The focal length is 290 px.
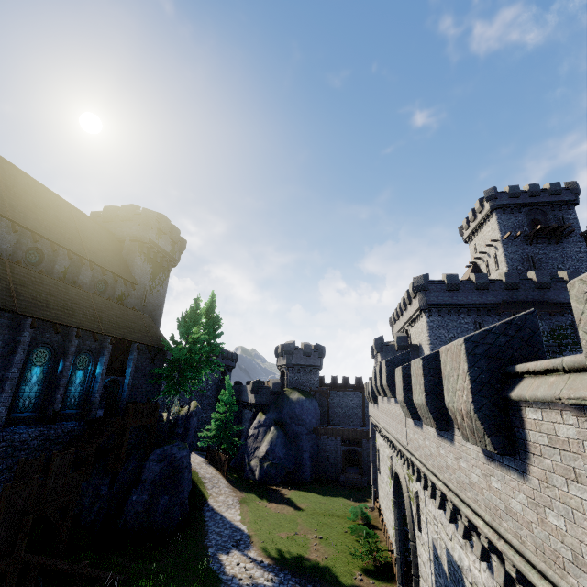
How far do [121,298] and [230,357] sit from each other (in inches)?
1397

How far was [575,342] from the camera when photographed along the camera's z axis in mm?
29891

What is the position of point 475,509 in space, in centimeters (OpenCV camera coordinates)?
(355, 421, 572)

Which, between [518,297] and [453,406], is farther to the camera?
[518,297]

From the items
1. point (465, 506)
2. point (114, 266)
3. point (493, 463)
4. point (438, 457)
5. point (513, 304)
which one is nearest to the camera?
point (493, 463)

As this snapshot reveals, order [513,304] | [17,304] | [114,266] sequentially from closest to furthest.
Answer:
[17,304] < [114,266] < [513,304]

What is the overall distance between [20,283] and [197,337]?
46.8 ft

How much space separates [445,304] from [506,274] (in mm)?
7262

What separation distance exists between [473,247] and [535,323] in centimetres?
5064

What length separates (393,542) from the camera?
19.4 meters

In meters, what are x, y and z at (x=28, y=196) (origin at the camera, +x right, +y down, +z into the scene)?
(-19.12, -6.99, 21.20)

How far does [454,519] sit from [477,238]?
4849 cm

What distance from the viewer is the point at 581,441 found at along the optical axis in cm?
320

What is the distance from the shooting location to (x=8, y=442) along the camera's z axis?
1520 cm

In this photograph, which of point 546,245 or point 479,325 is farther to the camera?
point 546,245

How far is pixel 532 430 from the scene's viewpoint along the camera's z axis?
4.04m

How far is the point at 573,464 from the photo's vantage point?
3314 mm

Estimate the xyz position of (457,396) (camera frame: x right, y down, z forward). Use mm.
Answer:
(2974, 1875, 5332)

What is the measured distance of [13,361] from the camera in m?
15.7

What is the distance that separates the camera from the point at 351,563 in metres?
19.0

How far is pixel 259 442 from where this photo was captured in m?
38.1

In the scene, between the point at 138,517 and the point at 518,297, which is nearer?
the point at 138,517

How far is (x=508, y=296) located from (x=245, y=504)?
34.3 meters
